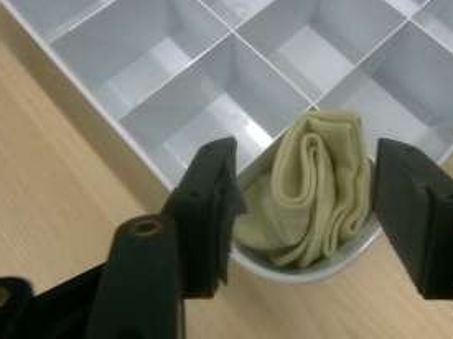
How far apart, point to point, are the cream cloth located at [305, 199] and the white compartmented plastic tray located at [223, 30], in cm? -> About 11cm.
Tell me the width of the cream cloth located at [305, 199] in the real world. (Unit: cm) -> About 5cm.
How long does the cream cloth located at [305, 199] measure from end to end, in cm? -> About 8cm.
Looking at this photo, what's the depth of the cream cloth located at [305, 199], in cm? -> About 15cm.
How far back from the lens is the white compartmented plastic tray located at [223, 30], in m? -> About 0.20m.
